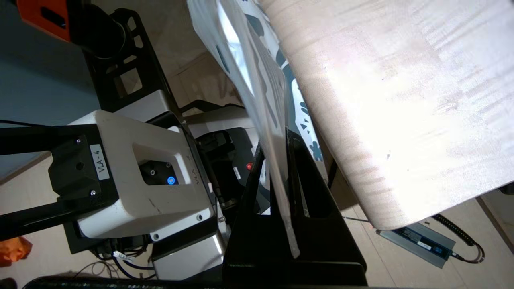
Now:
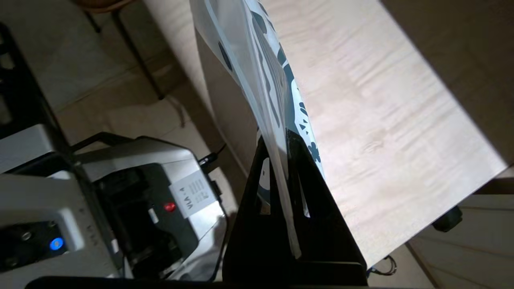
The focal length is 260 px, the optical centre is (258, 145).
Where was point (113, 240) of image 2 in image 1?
[209, 183]
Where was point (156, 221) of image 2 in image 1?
[238, 178]
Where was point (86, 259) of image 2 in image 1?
[192, 192]
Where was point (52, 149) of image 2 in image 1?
[168, 109]
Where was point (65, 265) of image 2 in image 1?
[180, 192]
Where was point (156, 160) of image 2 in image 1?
[241, 125]
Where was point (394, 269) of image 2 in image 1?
[481, 258]
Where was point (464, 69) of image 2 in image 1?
out of view
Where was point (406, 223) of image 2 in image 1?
[472, 182]
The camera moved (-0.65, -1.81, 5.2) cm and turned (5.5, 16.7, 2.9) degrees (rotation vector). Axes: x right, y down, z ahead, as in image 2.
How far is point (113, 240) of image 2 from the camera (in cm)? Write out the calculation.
Match in image 1: (209, 183)
Lens distortion: small
With the camera's turn undone = (209, 183) rotated by (-5.5, -16.7, -2.9) degrees = (124, 219)
Disparity in y = 219 − 240 = -21 px
Pixels from centre = 219 − 145 = 74 px
Depth = (focal length × move down − pixels from centre × move ahead) / disparity = (260 × (-1.81) − 74 × 5.2) / (-21) = (-470.6 − 384.8) / (-21) = -855.4 / (-21) = 40.7 cm
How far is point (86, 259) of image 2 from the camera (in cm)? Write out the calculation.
Match in image 1: (192, 192)
Lens distortion: small
With the camera's turn undone = (192, 192) rotated by (-5.5, -16.7, -2.9) degrees = (103, 232)
Disparity in y = 232 − 259 = -27 px
Pixels from centre = 232 − 145 = 87 px
Depth = (focal length × move down − pixels from centre × move ahead) / disparity = (260 × (-1.81) − 87 × 5.2) / (-27) = (-470.6 − 452.4) / (-27) = -923 / (-27) = 34.2 cm
